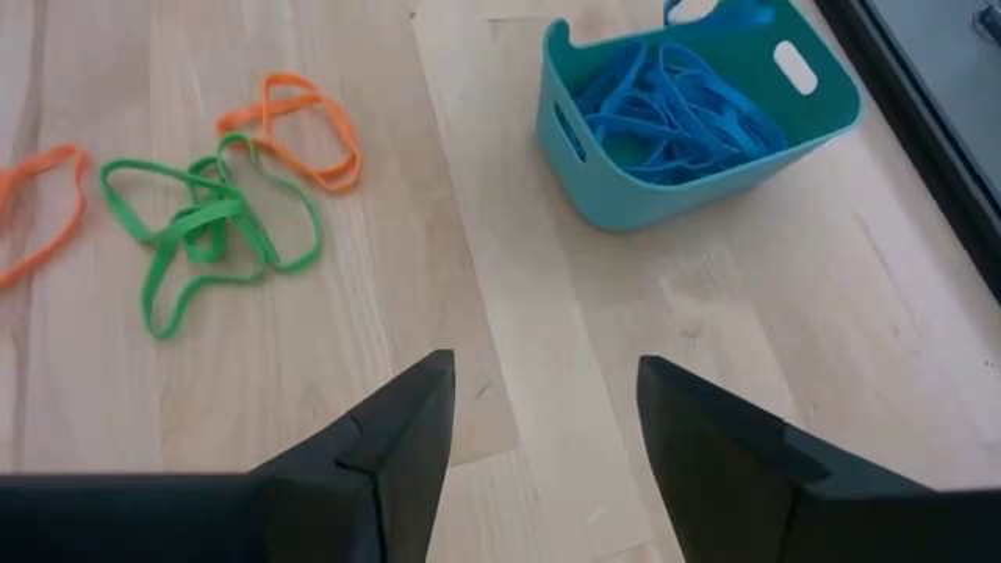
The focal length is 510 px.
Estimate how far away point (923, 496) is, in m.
0.043
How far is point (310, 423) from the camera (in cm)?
21.0
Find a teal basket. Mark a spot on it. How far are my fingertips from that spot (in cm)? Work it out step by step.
Where the fingertips would meet: at (550, 370), depth ≈ 10.9 cm
Teal basket: at (620, 202), depth ≈ 22.9 cm
Forward = object depth - fingertip depth = 22.9 - 10.9 = 12.0 cm
Right of the fingertips ≈ 4.3 cm
Down from the fingertips ≈ -5.5 cm
Distance = √(forward² + right² + down²) = √(12.0² + 4.3² + (-5.5)²) = 13.9 cm
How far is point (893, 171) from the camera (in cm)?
32.1
